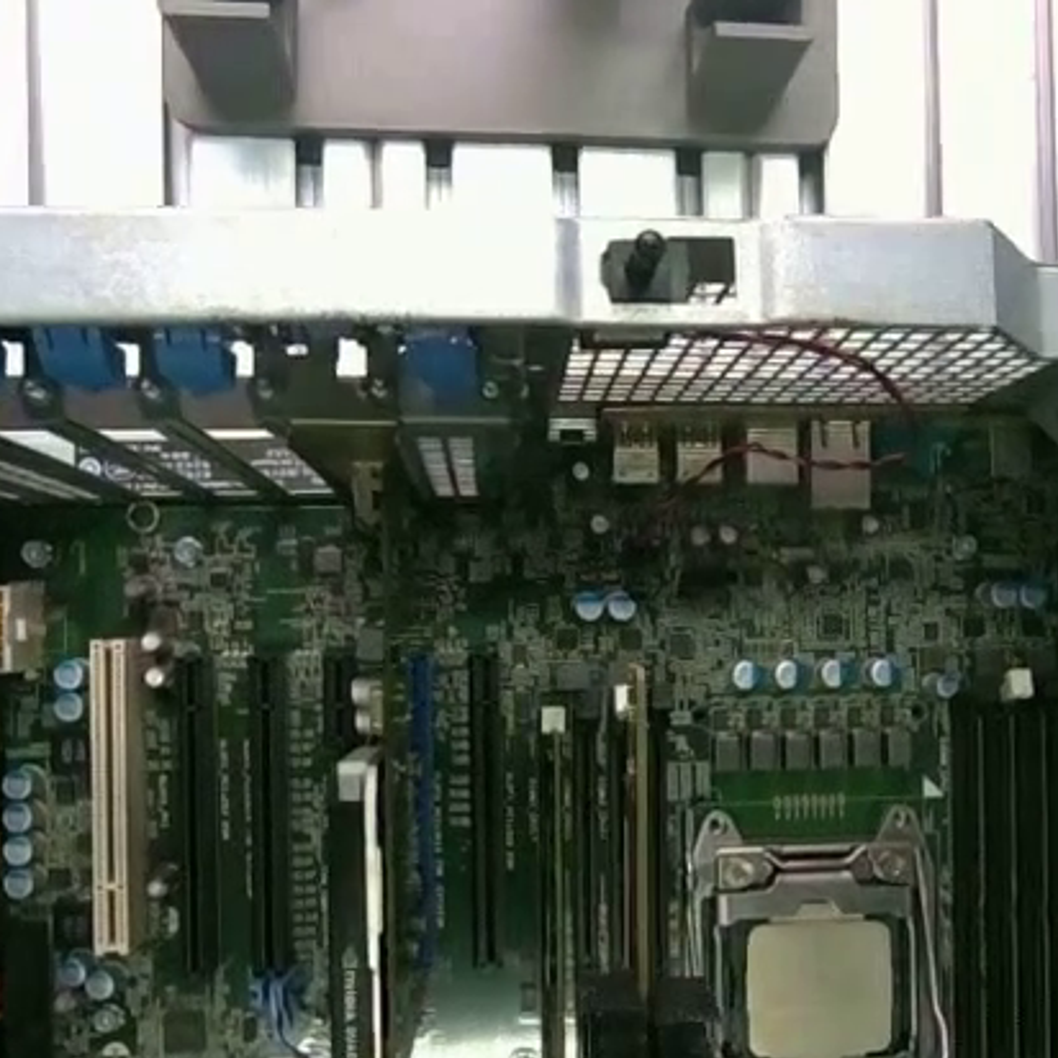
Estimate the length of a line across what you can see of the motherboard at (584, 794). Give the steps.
Real size ~ 27.2 cm
Opposite edges: (4, 877), (947, 743)
Size in pixels = sqrt((947 - 4)**2 + (877 - 743)**2) = 952 px
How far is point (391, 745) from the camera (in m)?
0.228
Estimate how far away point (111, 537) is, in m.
0.287
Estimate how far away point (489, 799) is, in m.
0.293
